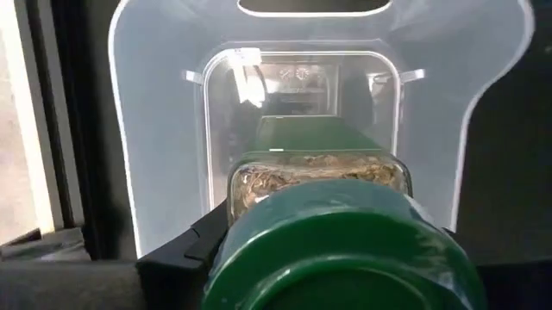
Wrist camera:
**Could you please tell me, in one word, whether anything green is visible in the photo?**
Yes

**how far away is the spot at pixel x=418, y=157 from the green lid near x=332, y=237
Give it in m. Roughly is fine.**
0.16

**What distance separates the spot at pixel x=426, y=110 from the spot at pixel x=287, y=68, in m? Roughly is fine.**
0.09

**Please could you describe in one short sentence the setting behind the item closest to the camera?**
There is a translucent plastic piece with a slot-like opening, against a dark background.

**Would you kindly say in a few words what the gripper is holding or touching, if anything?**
A jar with brown, flaky contents

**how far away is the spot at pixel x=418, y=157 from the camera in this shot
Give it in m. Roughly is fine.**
0.19

